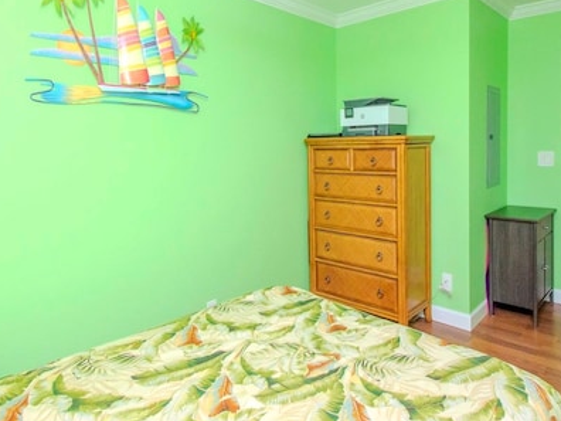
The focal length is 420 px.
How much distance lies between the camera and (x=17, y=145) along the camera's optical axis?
1884 mm

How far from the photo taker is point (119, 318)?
91.9 inches

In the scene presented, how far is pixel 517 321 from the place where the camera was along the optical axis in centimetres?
319

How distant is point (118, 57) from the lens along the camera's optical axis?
2143 mm

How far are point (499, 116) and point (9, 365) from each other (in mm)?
3612

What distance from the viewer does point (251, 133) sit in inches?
113

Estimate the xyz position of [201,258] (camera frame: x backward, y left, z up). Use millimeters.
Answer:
(-2661, 489, -287)

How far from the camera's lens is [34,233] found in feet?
6.50

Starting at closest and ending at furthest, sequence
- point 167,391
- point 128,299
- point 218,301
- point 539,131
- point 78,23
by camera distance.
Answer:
point 167,391
point 78,23
point 128,299
point 218,301
point 539,131

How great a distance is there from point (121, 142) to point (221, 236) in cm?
89

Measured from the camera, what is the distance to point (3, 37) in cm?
178

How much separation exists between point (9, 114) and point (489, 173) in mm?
3180

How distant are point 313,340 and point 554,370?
70.1 inches

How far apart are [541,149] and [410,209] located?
1.44 metres

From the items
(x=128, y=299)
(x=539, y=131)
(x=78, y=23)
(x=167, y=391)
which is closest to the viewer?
(x=167, y=391)

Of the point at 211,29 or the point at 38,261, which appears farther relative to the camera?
the point at 211,29

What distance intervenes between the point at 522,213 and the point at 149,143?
9.21 ft

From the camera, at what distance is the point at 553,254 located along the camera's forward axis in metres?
3.43

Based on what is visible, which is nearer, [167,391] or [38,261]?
[167,391]

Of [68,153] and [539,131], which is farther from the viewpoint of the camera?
[539,131]

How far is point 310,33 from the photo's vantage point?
10.6 ft

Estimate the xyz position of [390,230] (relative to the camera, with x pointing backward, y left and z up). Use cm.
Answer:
(-287, -75, -12)

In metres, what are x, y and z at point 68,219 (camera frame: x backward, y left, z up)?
(-2.08, 1.04, -0.03)
